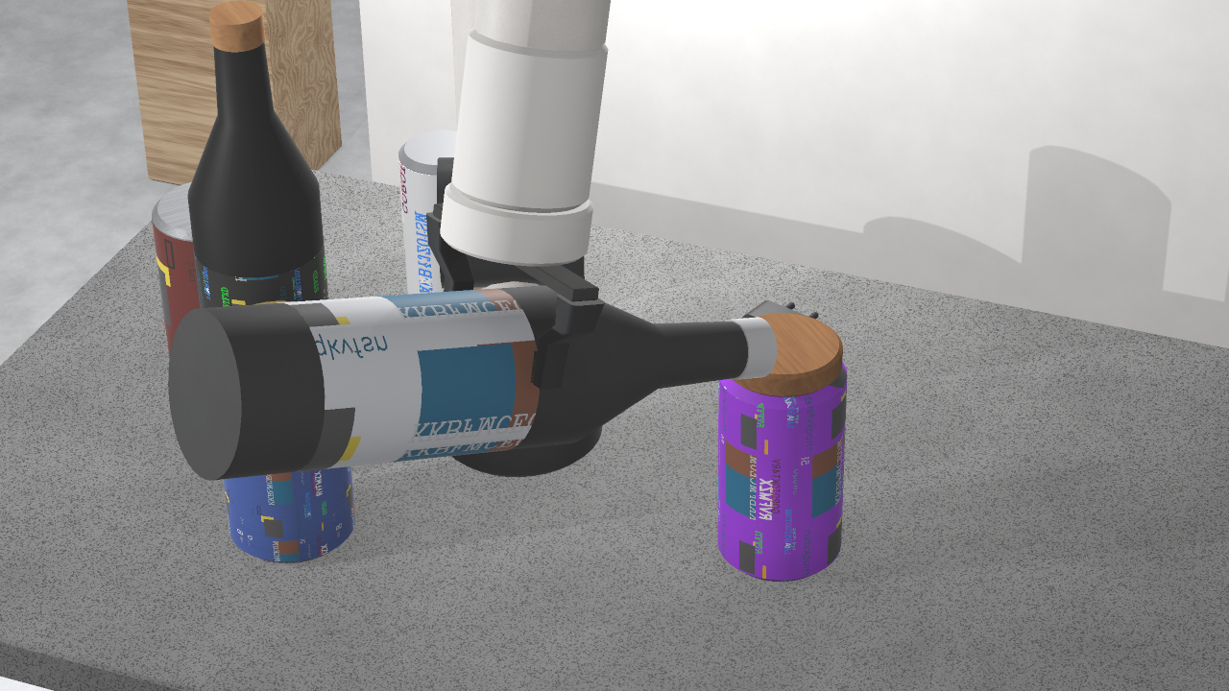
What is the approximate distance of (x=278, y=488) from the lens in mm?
1625

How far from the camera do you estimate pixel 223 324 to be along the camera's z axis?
123.5 cm

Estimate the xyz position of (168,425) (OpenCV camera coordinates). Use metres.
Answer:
(-0.279, 0.050, 1.782)

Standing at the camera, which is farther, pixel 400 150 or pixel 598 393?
pixel 400 150

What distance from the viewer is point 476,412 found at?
4.233ft

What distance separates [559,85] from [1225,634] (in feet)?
1.859

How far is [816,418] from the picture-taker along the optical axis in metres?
1.576

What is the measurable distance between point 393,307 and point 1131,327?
39.20 inches

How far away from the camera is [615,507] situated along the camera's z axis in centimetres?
170.3

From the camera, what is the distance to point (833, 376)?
5.170 feet

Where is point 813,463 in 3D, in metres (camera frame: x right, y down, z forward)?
(0.111, 0.066, 1.592)

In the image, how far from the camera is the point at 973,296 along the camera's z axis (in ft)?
7.186

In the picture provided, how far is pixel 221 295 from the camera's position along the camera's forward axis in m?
1.655

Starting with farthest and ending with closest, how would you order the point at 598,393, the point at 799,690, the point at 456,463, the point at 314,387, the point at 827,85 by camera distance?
the point at 827,85 > the point at 456,463 > the point at 799,690 > the point at 598,393 > the point at 314,387

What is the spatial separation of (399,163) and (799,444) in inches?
14.26

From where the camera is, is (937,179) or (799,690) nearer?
(799,690)

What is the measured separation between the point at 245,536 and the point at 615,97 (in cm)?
67.7
